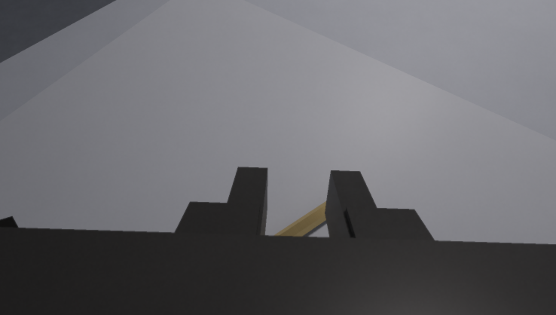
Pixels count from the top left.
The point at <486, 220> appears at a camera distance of 14.9 centimeters.
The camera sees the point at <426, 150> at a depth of 16.9 centimeters.
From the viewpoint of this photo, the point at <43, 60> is 20.2 centimeters away.
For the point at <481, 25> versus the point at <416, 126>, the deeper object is the point at <481, 25>.
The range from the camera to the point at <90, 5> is 130.5 centimeters.
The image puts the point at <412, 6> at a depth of 23.4 centimeters.
